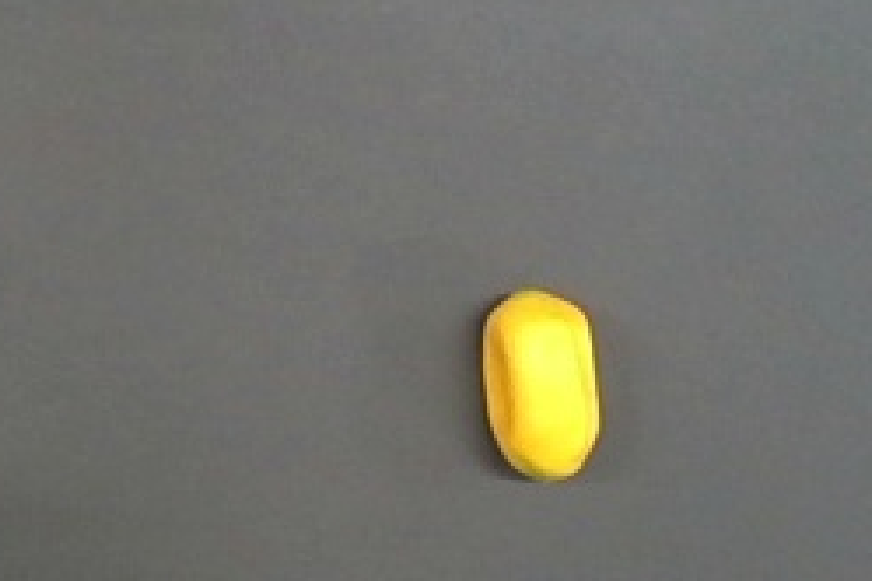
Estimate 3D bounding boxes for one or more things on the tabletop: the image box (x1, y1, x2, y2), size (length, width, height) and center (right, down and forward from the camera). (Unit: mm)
- yellow block: [483, 290, 602, 483], [78, 45, 48], [43, 39, 594] mm

